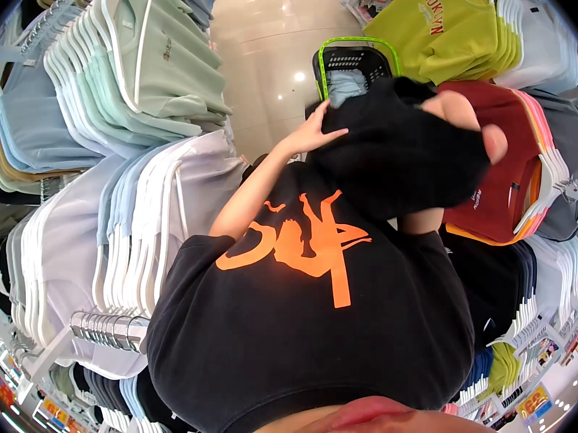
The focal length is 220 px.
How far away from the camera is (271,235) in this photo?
0.861ft

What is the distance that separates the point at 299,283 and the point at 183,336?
0.13 meters

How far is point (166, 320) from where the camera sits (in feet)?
0.63

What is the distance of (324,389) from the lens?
5.14 inches

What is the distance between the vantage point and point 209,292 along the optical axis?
0.712 ft

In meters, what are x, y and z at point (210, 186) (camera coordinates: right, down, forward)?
(-0.205, -0.079, 0.560)

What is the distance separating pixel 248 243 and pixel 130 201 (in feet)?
0.79

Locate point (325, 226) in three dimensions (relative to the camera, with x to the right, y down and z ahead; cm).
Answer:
(5.0, 1.4, 30.4)

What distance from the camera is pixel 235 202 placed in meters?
0.36

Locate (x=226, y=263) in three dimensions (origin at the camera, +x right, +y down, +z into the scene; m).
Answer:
(-0.072, 0.054, 0.248)

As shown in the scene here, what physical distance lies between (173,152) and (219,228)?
18.6 cm

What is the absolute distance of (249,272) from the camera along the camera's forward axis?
0.746ft

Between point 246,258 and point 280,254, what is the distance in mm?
37

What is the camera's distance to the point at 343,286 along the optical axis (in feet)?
0.70

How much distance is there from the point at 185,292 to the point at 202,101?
19.91 inches

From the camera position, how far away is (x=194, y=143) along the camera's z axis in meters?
0.43

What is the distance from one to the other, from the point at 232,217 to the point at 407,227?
0.27m

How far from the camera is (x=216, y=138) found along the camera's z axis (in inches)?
21.50
